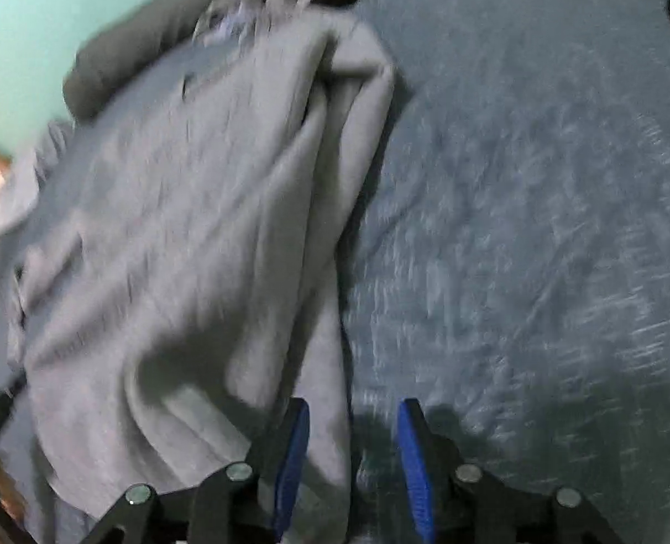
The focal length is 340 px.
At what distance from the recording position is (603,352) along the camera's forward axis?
10.8 centimetres

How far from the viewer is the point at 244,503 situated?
6.4 centimetres

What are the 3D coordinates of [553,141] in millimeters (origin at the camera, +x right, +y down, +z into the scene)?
(131, -87, 168)

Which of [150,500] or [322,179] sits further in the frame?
[322,179]

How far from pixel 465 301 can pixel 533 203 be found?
69mm

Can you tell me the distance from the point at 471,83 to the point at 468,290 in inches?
6.81

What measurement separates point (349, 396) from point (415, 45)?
0.313m

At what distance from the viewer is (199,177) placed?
0.263 meters

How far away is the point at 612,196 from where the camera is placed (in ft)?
0.448

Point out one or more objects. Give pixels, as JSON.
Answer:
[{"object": "sweater", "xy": [199, 231]}]

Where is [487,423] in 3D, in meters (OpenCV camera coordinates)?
(0.063, 0.061, 0.120)

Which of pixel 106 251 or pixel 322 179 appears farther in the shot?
pixel 106 251

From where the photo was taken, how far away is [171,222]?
0.828 feet

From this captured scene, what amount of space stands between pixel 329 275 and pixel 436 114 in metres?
0.141

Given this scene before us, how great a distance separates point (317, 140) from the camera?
0.202m

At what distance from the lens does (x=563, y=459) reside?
96 mm

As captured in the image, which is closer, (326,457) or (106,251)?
(326,457)

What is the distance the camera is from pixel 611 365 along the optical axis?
0.341 ft
